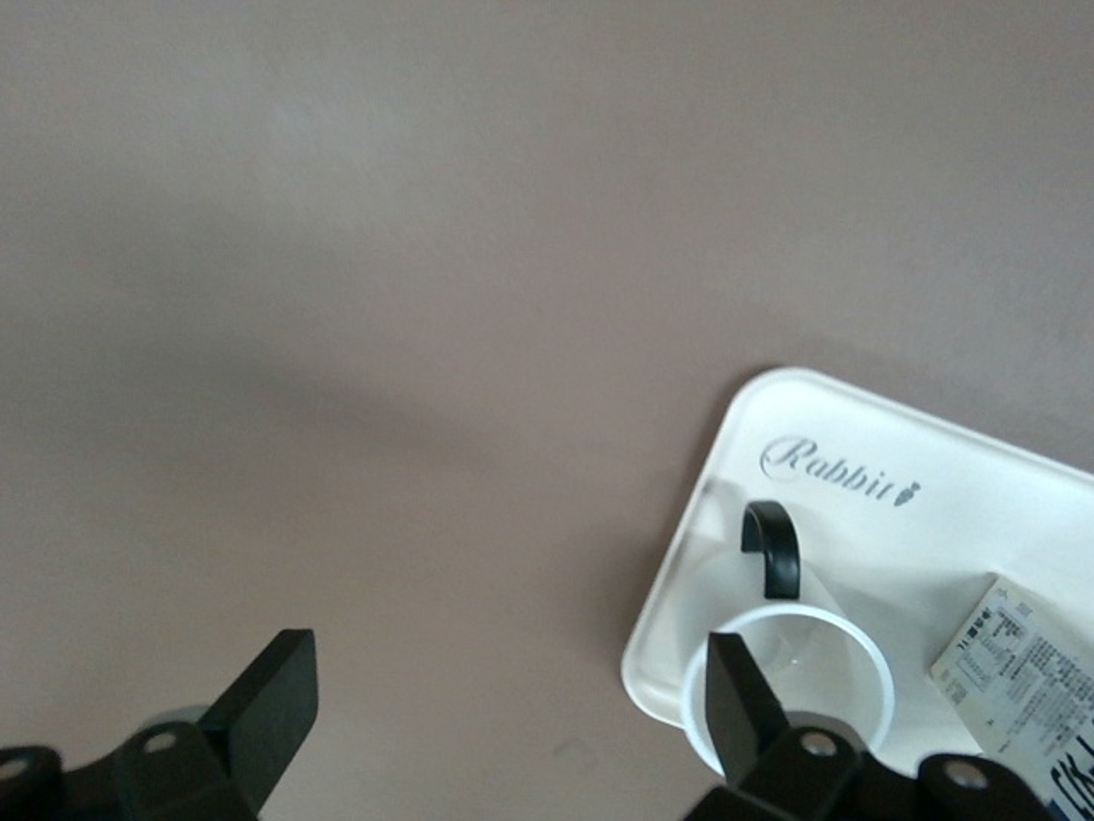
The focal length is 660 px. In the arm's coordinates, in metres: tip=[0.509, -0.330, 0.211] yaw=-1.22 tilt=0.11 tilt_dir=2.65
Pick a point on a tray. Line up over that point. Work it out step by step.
Tray: pixel (910, 505)
Going straight down, the gripper lands at: (565, 465)
Offset right in the picture ≈ 0.190 m
Offset up in the picture ≈ -0.022 m
Picture right, in the arm's axes = (cos(yaw), sin(yaw)) = (cos(-1.22), sin(-1.22)) = (0.344, -0.939)
Picture up, in the arm's axes = (-sin(yaw), cos(yaw)) = (0.939, 0.344)
Move = offset right · picture right + offset up · picture up = 0.190 · (0.344, -0.939) + (-0.022) · (0.939, 0.344) = (0.045, -0.186) m
Goal = tip + move = (0.509, -0.330) + (0.045, -0.186) = (0.554, -0.516) m
Distance to move = √(0.045² + (-0.186)²) = 0.191 m
Lined up to begin with (within 0.02 m)? 0.191 ≥ 0.02, so no
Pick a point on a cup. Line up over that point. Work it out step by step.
Cup: pixel (823, 666)
Going straight down, the gripper lands at: (565, 465)
Offset right in the picture ≈ 0.145 m
Offset up in the picture ≈ -0.115 m
Picture right, in the arm's axes = (cos(yaw), sin(yaw)) = (cos(-1.22), sin(-1.22)) = (0.344, -0.939)
Picture up, in the arm's axes = (-sin(yaw), cos(yaw)) = (0.939, 0.344)
Move = offset right · picture right + offset up · picture up = 0.145 · (0.344, -0.939) + (-0.115) · (0.939, 0.344) = (-0.058, -0.176) m
Goal = tip + move = (0.509, -0.330) + (-0.058, -0.176) = (0.451, -0.506) m
Distance to move = √((-0.058)² + (-0.176)²) = 0.185 m
Lined up to begin with (within 0.02 m)? 0.185 ≥ 0.02, so no
